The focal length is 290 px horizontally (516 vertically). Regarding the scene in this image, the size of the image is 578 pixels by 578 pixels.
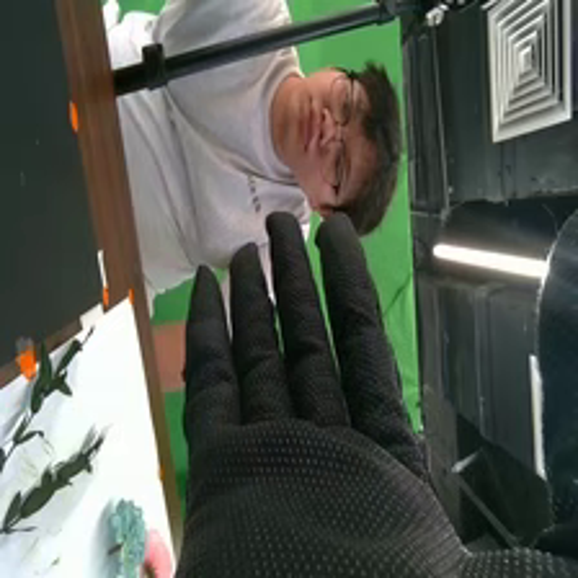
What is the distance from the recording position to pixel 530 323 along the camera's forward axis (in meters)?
1.74

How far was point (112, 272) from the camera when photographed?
34.5cm

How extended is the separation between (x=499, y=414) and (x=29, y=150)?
2.41m

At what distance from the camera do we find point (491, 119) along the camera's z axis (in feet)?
6.44

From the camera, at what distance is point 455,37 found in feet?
7.33

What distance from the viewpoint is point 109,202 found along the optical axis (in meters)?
0.36

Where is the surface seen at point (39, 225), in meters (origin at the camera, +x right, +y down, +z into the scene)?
(-0.204, -0.028, 0.235)

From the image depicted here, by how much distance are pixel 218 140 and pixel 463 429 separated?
248.0 centimetres

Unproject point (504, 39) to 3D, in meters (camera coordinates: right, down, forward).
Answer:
(1.399, -0.915, 1.898)

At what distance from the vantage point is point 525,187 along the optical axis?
1.79 metres

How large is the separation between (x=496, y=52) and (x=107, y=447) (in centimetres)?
247.5

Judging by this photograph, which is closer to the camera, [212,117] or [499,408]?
[212,117]

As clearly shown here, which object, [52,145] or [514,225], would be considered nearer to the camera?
[52,145]

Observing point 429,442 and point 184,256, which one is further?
point 429,442

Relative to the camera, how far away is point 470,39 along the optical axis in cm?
211.3

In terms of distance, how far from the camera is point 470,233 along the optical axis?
213.0 centimetres

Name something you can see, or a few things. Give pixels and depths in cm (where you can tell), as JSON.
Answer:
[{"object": "white sheet", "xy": [109, 414], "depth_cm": 30.5}, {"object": "pink flower", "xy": [156, 556]}, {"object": "pale blue-green flower", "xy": [127, 535], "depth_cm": 27.5}]

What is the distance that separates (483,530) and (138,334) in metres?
3.21
